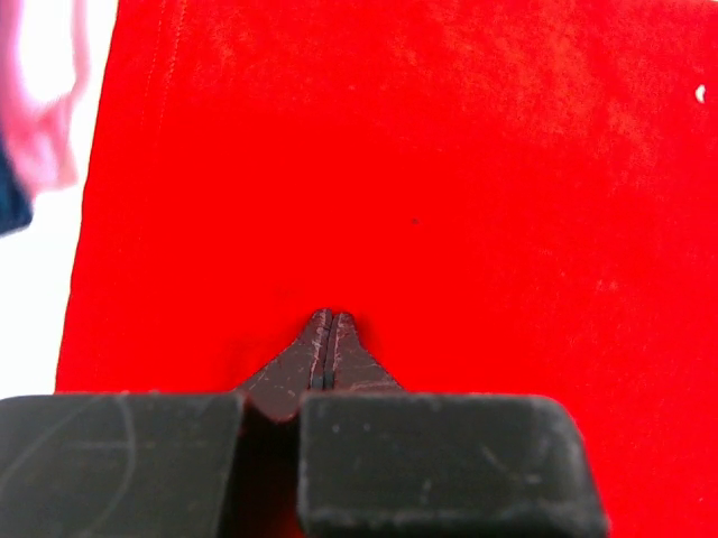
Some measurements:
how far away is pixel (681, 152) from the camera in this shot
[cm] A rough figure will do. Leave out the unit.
14
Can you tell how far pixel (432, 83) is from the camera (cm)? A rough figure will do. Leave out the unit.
14
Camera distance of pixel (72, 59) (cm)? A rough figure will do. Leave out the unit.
13
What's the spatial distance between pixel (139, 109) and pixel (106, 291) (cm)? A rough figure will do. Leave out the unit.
6
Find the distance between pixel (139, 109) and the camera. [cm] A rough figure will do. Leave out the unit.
14
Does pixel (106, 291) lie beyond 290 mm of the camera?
nope
